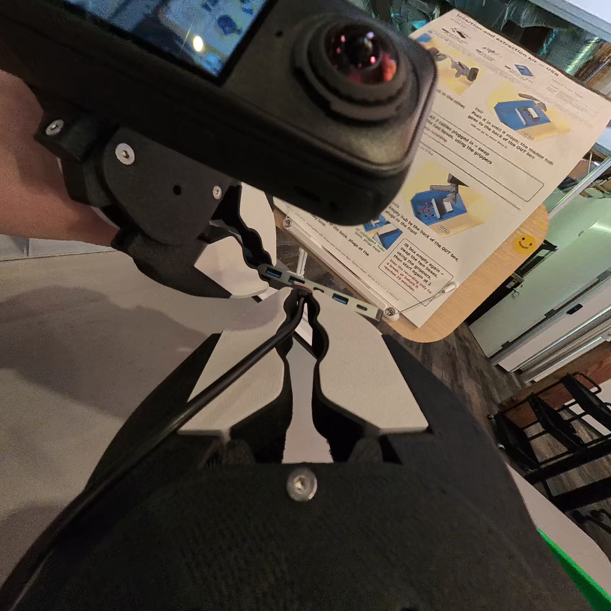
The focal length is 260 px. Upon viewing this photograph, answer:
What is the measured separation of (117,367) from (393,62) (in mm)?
294

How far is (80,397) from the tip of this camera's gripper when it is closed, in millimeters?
211

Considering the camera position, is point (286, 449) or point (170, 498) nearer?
point (170, 498)

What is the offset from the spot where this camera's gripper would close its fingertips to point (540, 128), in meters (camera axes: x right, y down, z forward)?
(0.298, -0.217, 0.179)

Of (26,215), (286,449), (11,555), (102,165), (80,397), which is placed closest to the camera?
(102,165)

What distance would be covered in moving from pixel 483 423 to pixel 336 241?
253.1 centimetres

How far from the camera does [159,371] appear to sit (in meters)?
0.261

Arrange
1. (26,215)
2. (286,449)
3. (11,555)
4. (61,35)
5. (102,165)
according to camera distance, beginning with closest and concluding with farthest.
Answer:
(61,35), (102,165), (26,215), (11,555), (286,449)

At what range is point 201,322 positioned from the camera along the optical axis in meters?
0.338

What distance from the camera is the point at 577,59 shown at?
250.8 cm

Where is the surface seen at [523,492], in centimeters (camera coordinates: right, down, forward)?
(38.6, 33.1, 45.4)

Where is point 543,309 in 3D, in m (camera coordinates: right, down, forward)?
(3.124, 0.048, 3.367)

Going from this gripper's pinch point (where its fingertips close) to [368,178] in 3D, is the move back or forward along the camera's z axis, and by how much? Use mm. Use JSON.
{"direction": "back", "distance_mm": 93}

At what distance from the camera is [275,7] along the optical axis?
0.052 meters

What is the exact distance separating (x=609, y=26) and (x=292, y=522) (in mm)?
3041

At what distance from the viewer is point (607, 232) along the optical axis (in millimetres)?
3268

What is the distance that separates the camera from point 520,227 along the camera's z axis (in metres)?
0.319

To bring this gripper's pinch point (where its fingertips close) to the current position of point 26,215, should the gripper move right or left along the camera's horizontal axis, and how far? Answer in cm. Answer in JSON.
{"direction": "left", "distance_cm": 10.6}

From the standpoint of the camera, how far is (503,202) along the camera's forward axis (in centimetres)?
31.9

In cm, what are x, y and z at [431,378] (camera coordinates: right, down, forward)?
(3.8, 2.2, 7.8)

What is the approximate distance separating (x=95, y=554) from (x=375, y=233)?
0.370 meters

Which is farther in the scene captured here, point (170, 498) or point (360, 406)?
point (360, 406)

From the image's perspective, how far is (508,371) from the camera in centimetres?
352.4

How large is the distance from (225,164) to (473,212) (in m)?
0.364

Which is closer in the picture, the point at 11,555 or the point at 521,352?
the point at 11,555

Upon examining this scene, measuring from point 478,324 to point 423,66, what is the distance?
511.9cm

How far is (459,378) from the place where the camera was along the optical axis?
8.524 feet
